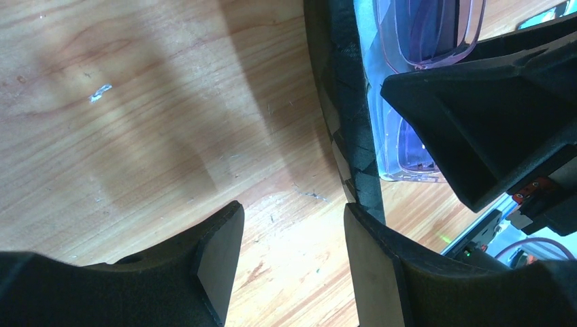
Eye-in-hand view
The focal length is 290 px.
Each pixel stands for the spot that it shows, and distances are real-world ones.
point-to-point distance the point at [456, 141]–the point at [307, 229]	4.8 in
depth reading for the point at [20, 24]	3.6 in
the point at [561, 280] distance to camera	1.3 in
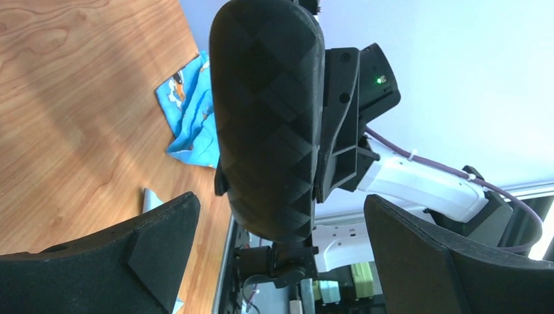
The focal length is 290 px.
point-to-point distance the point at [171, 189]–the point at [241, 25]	10.5 in
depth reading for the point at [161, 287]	4.1 in
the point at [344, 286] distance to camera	139.7 in
